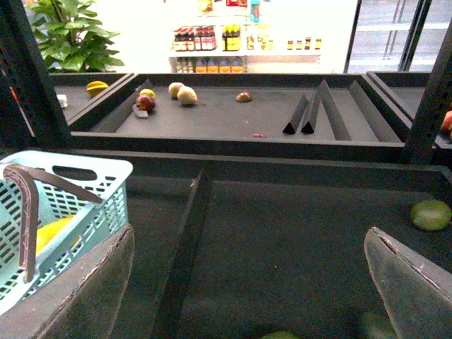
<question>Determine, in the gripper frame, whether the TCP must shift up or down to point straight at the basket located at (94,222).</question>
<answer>down</answer>
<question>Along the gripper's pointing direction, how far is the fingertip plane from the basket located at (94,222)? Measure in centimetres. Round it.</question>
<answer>29 centimetres</answer>
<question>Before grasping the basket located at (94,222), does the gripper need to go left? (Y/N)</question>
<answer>Y</answer>
